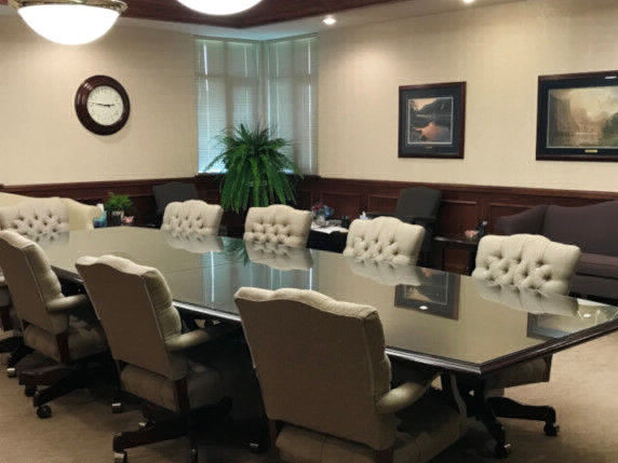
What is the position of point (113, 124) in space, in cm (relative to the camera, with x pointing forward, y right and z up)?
(840, -217, 119)

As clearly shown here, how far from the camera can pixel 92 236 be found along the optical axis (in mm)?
5425

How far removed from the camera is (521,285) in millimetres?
3626

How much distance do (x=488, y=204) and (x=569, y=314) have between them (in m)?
4.32

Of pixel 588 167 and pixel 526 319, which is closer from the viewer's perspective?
pixel 526 319

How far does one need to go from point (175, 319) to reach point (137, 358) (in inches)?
11.9

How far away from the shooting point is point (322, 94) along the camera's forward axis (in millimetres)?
8802

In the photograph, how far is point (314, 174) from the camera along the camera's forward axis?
909cm

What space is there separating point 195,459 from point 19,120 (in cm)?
560

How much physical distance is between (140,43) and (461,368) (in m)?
7.12

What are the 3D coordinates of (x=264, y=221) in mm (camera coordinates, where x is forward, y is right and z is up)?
(5396, -321, 69)

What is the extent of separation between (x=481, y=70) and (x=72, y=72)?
4240 mm

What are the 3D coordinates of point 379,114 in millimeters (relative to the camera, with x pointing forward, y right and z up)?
(8180, 762, 1256)

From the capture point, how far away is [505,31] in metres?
6.97

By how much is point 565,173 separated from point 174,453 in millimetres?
4602

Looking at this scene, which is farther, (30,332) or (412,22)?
(412,22)

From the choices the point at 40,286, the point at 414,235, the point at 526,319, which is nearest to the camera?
the point at 526,319

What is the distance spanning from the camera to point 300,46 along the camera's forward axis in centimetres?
910

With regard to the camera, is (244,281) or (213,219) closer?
(244,281)

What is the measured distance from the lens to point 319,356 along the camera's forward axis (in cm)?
238

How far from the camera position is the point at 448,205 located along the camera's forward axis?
761 cm

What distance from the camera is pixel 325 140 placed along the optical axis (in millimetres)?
8834

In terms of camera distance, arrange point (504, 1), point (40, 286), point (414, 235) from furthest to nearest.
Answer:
point (504, 1)
point (414, 235)
point (40, 286)
